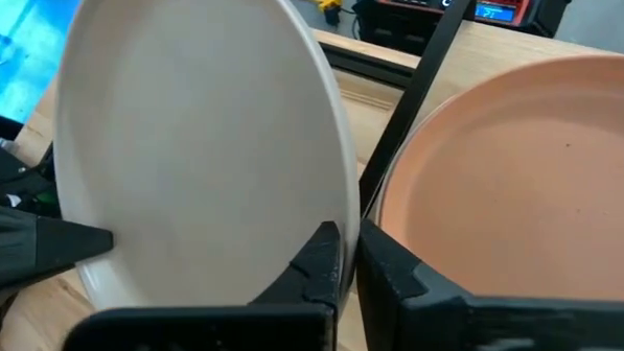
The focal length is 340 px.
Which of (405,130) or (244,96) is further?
(405,130)

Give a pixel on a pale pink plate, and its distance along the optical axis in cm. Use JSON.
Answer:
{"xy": [506, 178], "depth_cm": 19.9}

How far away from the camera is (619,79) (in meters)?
0.169

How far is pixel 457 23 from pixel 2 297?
11.78 inches

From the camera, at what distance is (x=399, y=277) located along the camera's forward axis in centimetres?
6.8

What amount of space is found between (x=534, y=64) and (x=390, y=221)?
0.117 meters

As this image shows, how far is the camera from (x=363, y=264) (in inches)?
3.32

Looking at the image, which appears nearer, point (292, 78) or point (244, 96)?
point (292, 78)

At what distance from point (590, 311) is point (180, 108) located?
0.515ft

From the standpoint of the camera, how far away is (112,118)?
6.75 inches

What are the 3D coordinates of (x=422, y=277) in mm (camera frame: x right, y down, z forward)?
(23, 21, 68)

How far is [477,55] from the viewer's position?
0.221 m

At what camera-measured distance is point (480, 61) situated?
0.722 ft

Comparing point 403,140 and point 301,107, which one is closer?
point 301,107

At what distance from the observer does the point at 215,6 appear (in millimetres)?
121

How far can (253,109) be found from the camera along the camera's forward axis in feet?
0.416

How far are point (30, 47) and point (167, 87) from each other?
9.166 feet

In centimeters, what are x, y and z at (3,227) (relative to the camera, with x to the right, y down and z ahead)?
(-15.9, 2.7, 17.2)
